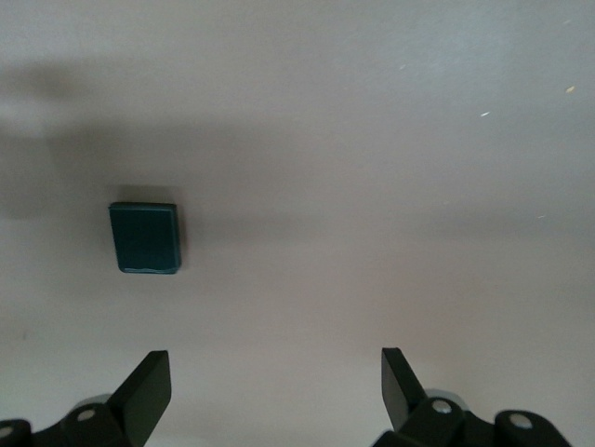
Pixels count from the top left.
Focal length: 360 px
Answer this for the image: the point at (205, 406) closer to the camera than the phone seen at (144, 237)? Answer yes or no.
No
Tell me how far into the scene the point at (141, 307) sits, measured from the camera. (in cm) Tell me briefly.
From where the picture was taken, the point at (141, 307) is about 45.4cm away.
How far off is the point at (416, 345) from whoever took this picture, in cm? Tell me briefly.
In this image, the depth of the point at (416, 345) is roughly 46.4cm.
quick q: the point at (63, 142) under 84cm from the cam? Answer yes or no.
Yes
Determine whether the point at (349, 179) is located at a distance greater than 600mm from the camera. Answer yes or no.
No
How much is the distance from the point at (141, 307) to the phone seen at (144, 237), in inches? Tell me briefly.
The point at (141, 307) and the phone seen at (144, 237) are 4.3in apart.
